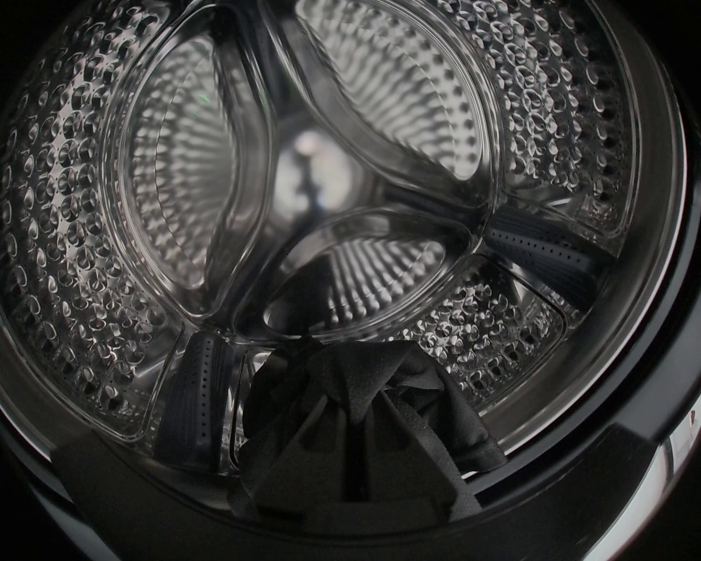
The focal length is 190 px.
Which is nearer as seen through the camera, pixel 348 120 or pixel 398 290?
pixel 348 120

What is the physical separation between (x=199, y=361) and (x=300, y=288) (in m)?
0.150

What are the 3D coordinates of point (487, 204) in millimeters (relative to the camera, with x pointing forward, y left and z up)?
(232, -203, 113)

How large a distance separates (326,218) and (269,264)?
0.259 ft

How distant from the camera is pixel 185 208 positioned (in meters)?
0.146

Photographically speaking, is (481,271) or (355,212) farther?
(481,271)

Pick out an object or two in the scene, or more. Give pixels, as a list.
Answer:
- drum (182, 189)
- dark garment (359, 380)

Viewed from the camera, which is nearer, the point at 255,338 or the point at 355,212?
the point at 355,212

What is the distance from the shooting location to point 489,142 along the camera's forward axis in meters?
0.188

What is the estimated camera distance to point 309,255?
203 mm

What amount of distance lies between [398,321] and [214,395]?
0.272m

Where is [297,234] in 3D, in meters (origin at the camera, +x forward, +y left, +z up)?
(0.181, 0.052, 0.045)

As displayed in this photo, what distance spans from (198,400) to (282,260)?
0.166 meters

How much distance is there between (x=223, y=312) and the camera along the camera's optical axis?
0.221 meters

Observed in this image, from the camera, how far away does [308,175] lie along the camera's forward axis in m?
0.151

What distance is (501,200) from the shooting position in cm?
22.1

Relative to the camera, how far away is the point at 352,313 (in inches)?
11.42

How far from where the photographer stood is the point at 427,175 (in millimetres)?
186
